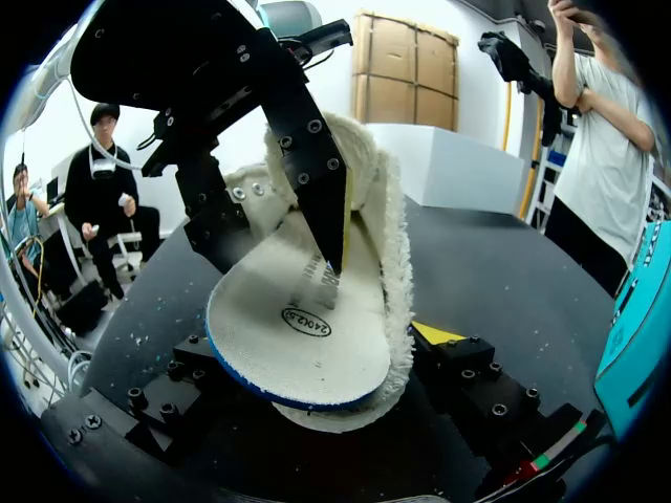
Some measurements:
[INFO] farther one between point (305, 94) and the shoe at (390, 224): The shoe at (390, 224)
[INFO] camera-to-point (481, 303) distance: 15.7 centimeters
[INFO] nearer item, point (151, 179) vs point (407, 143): Point (407, 143)
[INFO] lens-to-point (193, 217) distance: 9.8 centimeters
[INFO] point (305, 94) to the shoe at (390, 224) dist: 7.2 centimeters
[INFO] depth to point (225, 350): 5.4 centimeters
